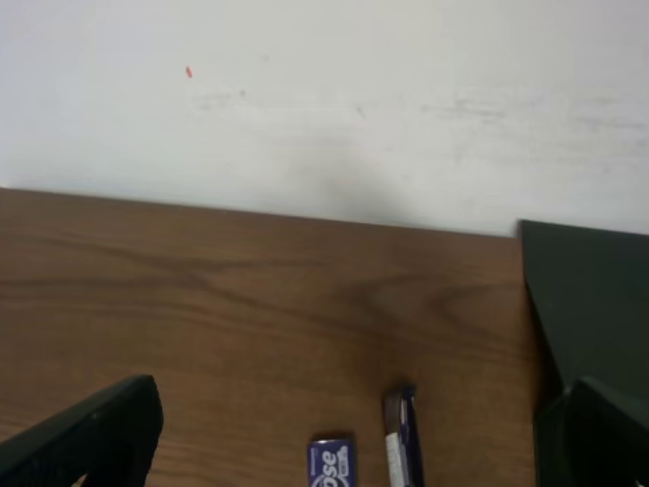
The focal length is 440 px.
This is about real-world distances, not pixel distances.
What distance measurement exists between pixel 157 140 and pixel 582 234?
1.706 ft

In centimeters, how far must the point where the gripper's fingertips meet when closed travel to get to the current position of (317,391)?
34.2

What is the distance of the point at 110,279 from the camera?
0.519 meters

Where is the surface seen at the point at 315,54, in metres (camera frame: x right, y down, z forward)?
(-0.008, -0.178, 0.417)

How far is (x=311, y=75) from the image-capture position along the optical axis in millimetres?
435

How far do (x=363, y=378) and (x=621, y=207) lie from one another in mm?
357

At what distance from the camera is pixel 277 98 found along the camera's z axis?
461 millimetres

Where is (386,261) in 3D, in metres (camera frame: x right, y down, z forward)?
(0.072, 0.021, 0.504)

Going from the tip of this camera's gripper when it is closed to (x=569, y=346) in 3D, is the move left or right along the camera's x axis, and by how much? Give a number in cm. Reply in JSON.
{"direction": "right", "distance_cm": 20.7}

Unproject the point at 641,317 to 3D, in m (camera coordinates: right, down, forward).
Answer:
(0.311, 0.072, 0.404)

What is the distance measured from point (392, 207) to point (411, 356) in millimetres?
197

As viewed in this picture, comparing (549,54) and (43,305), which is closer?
(549,54)

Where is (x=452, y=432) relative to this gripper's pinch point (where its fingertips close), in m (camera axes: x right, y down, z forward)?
(0.109, 0.136, 0.291)

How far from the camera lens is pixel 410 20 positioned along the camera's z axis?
14.80 inches

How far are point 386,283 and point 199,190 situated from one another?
10.99 inches

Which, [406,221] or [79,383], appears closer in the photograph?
[79,383]

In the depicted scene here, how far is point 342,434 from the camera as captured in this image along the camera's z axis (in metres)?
0.393

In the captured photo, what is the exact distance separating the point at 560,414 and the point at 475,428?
3.25 inches

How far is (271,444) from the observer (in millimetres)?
394

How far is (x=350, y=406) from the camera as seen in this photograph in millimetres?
409

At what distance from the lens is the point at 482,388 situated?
407 mm

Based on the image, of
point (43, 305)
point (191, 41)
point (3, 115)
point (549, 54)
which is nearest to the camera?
point (549, 54)

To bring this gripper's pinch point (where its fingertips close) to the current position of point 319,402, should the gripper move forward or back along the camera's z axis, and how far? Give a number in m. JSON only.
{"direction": "forward", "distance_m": 0.318}

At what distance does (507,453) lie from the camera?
0.371 metres

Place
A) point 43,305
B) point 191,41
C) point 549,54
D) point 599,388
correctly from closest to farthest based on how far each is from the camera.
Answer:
point 599,388 < point 549,54 < point 191,41 < point 43,305

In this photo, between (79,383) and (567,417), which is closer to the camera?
(567,417)

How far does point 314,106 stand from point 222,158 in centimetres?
14.4
